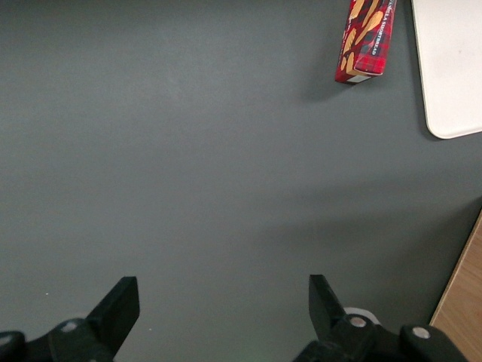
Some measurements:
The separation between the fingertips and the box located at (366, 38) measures 378 millimeters.
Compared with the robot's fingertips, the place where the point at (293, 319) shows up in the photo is lower.
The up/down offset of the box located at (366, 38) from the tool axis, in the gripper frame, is 207 millimeters up.
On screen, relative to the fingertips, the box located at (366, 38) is higher.
